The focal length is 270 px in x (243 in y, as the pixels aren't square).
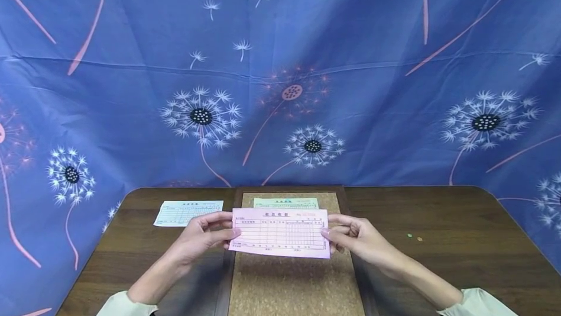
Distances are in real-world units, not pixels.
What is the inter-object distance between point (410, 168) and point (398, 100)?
0.855 feet

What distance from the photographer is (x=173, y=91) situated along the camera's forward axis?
20.73 inches

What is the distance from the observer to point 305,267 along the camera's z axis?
0.603 metres

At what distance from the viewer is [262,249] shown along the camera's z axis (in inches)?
18.25

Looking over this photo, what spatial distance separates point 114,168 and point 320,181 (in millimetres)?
557

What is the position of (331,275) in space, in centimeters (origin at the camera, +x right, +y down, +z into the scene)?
(10.4, 26.5, 58.9)

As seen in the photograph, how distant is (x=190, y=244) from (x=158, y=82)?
0.332 meters

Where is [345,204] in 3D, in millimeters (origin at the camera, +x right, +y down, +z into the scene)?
(168, 133, 738)

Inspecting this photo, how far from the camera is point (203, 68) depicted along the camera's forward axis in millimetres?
497

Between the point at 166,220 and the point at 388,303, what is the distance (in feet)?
1.749

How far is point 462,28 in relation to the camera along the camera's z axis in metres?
0.475

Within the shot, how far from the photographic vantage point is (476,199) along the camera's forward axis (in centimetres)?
77.6

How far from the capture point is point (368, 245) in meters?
0.438

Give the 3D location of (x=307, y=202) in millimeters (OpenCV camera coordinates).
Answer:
(71, 130, 737)

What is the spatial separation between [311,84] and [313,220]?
0.281 meters

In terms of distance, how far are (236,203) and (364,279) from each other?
1.148 feet

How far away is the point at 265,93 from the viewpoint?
20.65 inches

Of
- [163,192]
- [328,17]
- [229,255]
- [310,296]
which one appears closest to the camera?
[328,17]

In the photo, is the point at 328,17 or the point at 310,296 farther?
the point at 310,296

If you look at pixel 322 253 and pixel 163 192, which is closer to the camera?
pixel 322 253

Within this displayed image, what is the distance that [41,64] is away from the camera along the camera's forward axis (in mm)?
446

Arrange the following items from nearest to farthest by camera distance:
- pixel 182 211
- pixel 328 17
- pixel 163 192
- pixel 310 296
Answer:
pixel 328 17 < pixel 310 296 < pixel 182 211 < pixel 163 192

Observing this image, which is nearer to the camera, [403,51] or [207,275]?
[403,51]
